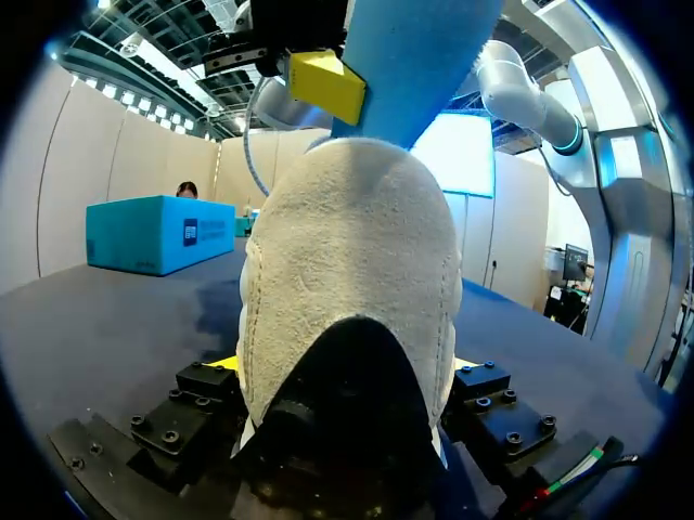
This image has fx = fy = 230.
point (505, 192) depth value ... 194.5 cm
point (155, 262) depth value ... 29.8 cm
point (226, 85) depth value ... 321.4 cm
